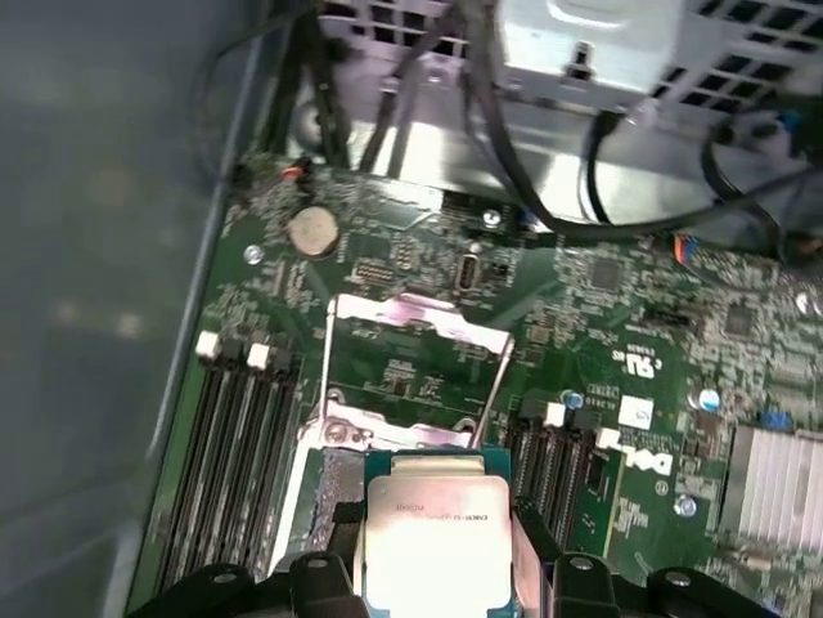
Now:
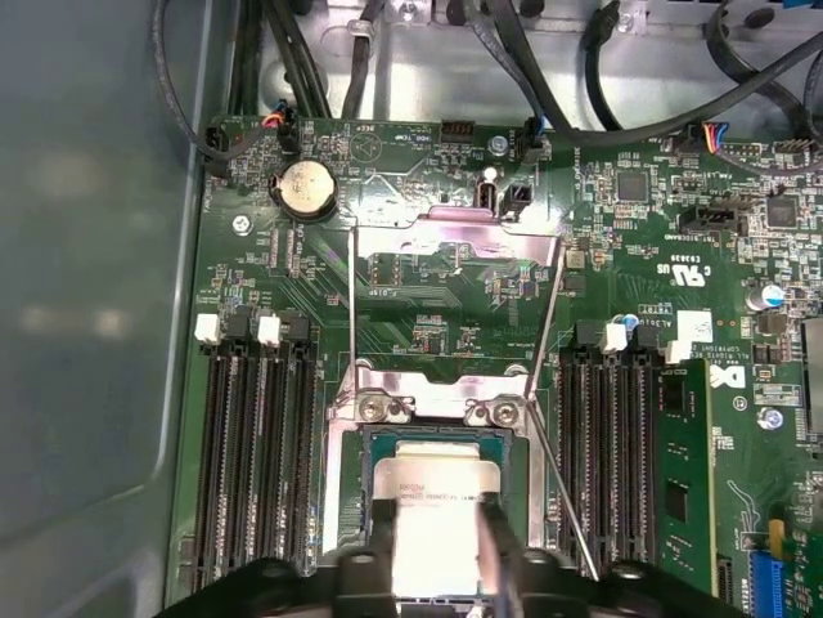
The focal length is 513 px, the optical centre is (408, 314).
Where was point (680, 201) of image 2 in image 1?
[647, 296]
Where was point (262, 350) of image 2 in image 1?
[251, 371]
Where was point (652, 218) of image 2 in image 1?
[618, 307]
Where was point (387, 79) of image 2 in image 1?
[406, 133]
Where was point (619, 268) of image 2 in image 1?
[578, 348]
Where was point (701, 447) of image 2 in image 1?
[605, 525]
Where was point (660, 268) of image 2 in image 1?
[615, 354]
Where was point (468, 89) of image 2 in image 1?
[478, 156]
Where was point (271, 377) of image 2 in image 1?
[256, 393]
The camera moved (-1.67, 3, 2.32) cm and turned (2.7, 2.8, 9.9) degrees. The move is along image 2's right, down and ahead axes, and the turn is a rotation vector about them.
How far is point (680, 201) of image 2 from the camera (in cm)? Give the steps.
Match in image 1: (647, 296)
Lens distortion: small
Without the rotation = (647, 296) rotated by (-2.7, -2.8, -9.9) degrees = (612, 282)
Shift in y = 282 - 201 = 81 px
Pixels from centre = 282 - 314 = -32 px
Depth = (focal length * move down - pixels from centre * move ahead) / shift = (513 * 3 - (-32) * 2.32) / 81 = (1539 - (-74.24)) / 81 = 1613.24 / 81 = 19.9 cm
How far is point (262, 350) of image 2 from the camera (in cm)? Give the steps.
Match in image 1: (251, 371)
Lens distortion: small
Without the rotation = (251, 371) rotated by (-2.7, -2.8, -9.9) degrees = (237, 426)
Shift in y = 426 - 350 = 76 px
Pixels from centre = 426 - 314 = 112 px
Depth = (focal length * move down - pixels from centre * move ahead) / shift = (513 * 3 - 112 * 2.32) / 76 = (1539 - 259.84) / 76 = 1279.16 / 76 = 16.8 cm
